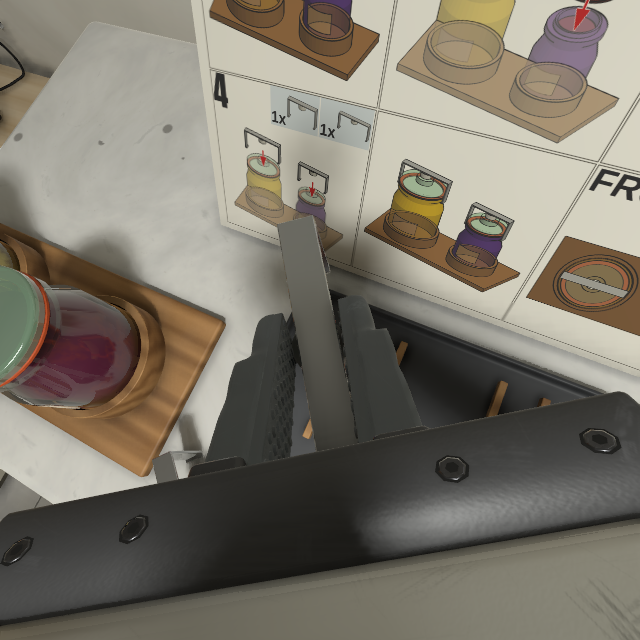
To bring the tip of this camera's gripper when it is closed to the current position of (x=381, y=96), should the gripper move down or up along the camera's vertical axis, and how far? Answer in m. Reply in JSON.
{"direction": "up", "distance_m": 0.146}

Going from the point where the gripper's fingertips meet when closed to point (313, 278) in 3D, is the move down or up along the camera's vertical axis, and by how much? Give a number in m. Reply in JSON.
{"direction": "up", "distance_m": 0.019}

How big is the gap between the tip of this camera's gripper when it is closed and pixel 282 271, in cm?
22.6

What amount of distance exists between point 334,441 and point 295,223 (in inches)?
3.49

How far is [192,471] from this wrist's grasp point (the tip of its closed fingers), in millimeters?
81

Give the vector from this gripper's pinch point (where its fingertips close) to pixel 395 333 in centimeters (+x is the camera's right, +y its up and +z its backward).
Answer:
(6.7, -0.9, -18.0)

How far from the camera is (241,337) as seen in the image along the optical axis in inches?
14.10

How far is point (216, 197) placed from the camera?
0.41m

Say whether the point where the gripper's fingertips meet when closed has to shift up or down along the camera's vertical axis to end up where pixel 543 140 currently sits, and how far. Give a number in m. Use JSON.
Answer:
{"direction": "up", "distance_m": 0.107}

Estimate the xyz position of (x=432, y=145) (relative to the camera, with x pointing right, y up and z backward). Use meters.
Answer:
(0.074, 0.114, -0.252)

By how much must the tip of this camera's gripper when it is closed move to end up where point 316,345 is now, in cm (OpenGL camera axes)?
(0.0, -0.7, 0.7)

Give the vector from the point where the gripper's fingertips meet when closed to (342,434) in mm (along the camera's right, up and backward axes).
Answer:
(9, -38, 18)

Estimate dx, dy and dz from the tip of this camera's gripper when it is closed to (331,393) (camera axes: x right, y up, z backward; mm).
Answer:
(6, -24, 13)

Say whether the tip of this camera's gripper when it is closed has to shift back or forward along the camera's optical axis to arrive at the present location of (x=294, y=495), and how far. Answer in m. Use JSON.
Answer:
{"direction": "back", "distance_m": 0.094}

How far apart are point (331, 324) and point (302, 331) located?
0.01 metres

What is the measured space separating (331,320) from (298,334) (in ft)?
0.04

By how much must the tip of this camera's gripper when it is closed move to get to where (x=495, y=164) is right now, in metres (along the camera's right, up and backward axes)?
(0.112, 0.101, -0.090)

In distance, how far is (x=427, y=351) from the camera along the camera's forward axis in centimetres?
32.4

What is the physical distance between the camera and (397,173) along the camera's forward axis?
27.4 centimetres

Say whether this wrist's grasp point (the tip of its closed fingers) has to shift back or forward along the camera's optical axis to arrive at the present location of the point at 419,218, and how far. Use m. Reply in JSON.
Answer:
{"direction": "forward", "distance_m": 0.136}
